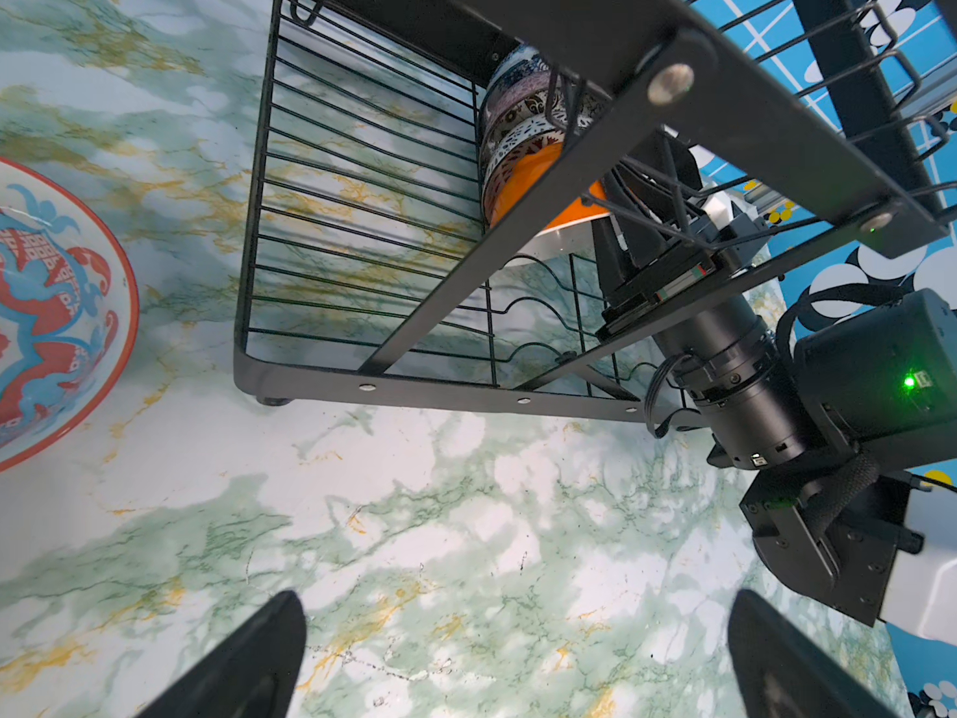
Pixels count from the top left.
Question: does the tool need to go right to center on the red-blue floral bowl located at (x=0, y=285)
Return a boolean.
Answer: False

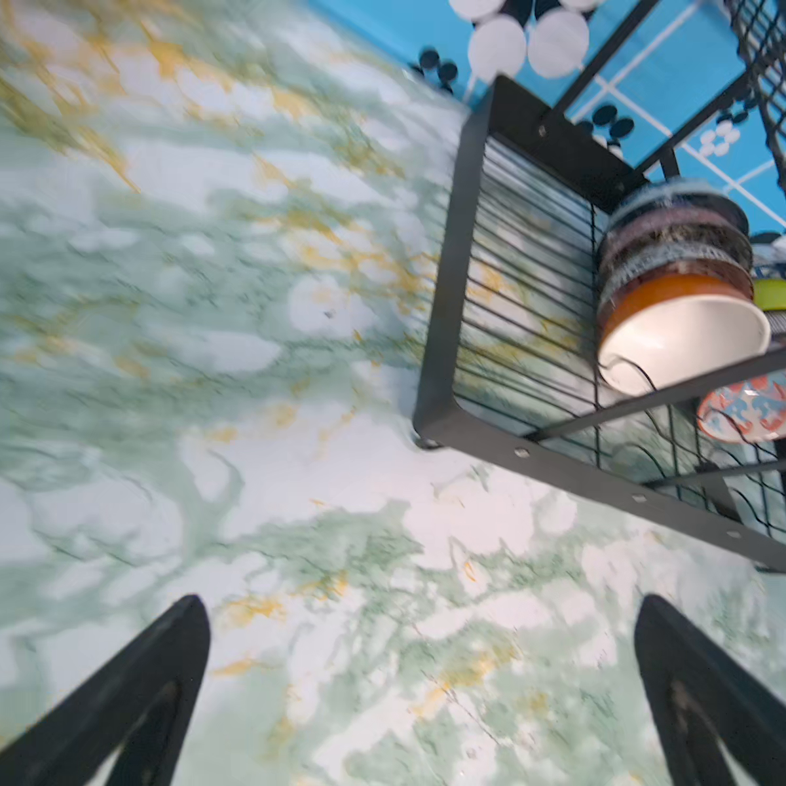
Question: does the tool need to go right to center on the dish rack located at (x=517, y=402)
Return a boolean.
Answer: True

